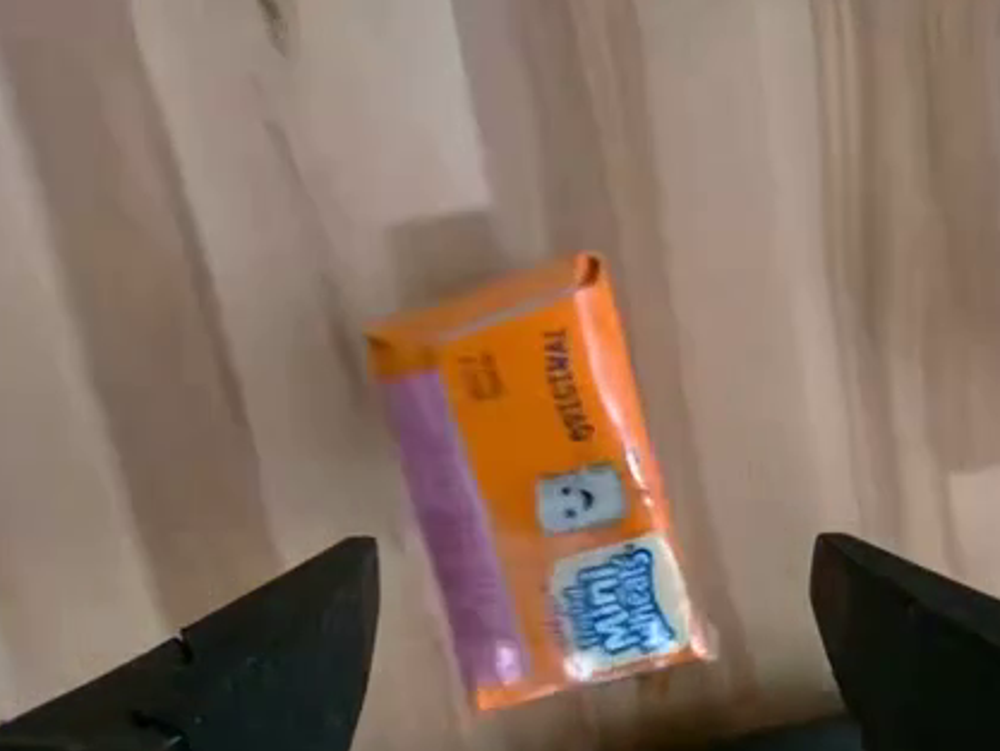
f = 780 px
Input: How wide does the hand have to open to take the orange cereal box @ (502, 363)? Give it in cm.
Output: Around 4 cm
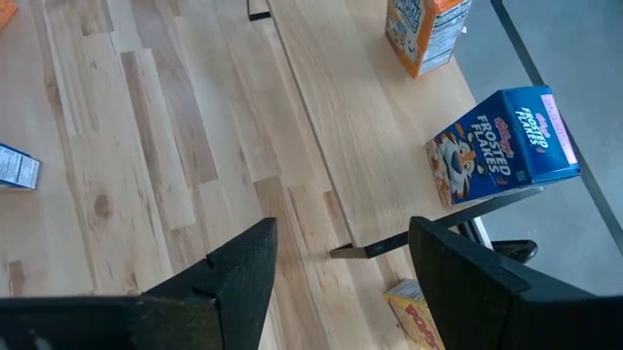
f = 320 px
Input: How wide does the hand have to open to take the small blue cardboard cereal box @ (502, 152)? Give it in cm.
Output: Around 7 cm
